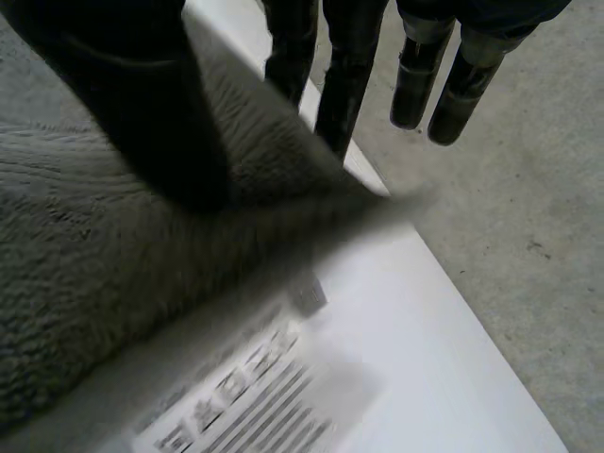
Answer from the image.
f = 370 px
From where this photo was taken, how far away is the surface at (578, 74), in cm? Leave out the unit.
40.6
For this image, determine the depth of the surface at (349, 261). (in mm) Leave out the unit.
380
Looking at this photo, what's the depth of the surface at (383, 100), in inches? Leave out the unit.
20.4
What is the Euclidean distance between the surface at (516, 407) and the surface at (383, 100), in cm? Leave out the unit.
41.9
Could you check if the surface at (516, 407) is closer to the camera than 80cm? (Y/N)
Y
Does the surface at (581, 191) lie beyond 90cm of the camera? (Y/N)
N
